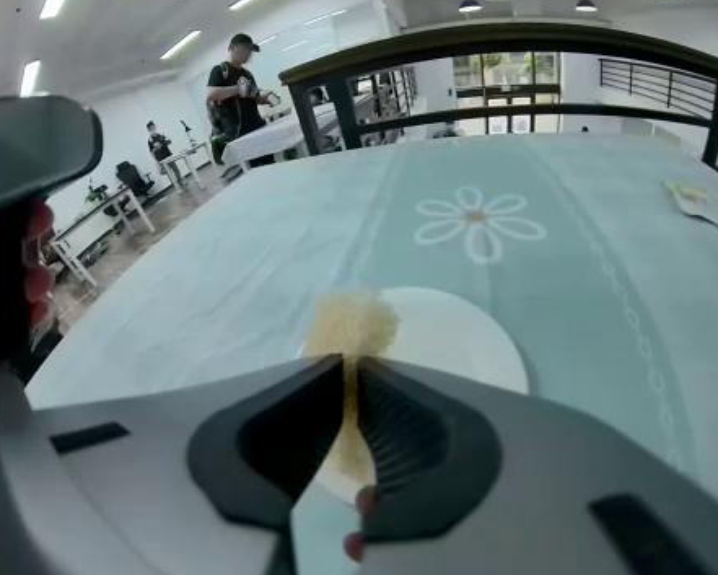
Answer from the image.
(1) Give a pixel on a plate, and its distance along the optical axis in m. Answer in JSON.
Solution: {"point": [458, 333], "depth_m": 0.173}
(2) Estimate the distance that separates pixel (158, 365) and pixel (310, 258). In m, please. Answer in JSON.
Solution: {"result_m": 0.206}
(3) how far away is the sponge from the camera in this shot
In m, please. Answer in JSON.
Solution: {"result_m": 0.122}
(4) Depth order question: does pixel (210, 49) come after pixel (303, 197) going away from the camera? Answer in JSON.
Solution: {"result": true}
